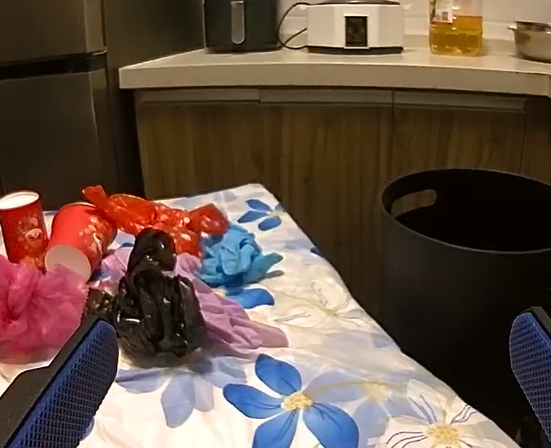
Quick one: depth of the spot at pixel column 114, row 48? Don't use digits.
one hundred four centimetres
Quick one: depth of the spot at pixel column 279, row 390? Don't use digits.
thirty-four centimetres
Quick one: depth of the spot at pixel column 213, row 181? Don't use digits.
one hundred fifteen centimetres
Quick one: depth of the spot at pixel column 62, row 223? Don't use digits.
forty-eight centimetres
